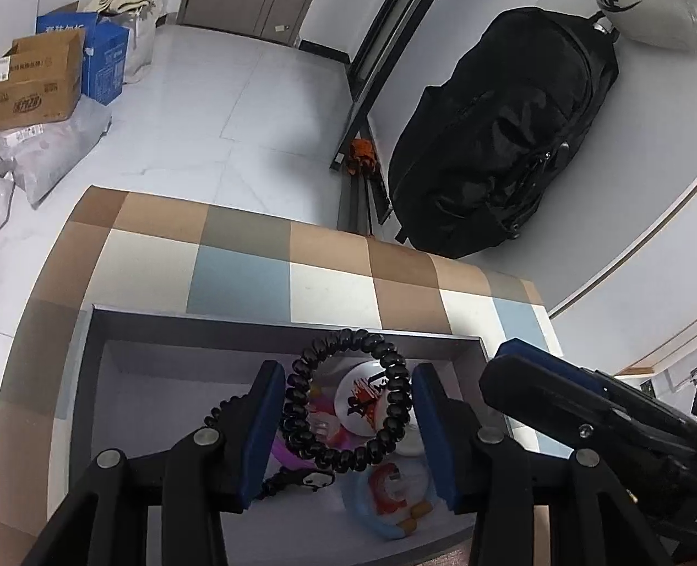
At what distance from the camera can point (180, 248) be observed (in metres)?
0.197

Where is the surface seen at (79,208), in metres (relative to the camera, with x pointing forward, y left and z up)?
(0.175, 0.185, 0.052)

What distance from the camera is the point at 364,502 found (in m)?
0.142

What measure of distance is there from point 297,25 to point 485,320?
229.3cm

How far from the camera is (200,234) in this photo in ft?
0.690

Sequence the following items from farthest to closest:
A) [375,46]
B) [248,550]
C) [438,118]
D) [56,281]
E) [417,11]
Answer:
[375,46] > [417,11] > [438,118] > [56,281] > [248,550]

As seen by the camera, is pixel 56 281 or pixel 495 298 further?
pixel 495 298

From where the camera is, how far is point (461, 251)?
0.500 metres

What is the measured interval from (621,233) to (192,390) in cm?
47.3

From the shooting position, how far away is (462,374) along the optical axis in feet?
0.568

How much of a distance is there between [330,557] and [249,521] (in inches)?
1.69

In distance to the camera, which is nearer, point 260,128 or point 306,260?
point 306,260

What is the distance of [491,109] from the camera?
37.2 cm

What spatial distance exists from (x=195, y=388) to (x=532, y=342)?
285 millimetres

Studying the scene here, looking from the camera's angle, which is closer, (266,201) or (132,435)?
(132,435)

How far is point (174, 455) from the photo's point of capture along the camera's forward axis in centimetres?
6.4

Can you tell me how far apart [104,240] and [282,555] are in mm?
204

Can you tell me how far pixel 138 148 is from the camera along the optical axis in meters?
0.799

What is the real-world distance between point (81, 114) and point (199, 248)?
0.885 meters

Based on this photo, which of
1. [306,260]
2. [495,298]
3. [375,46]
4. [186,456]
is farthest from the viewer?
[375,46]

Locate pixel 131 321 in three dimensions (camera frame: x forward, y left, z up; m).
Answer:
(0.105, 0.079, -0.014)

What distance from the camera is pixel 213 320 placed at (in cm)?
11.4

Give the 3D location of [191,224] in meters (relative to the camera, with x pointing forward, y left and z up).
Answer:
(0.211, 0.106, 0.040)
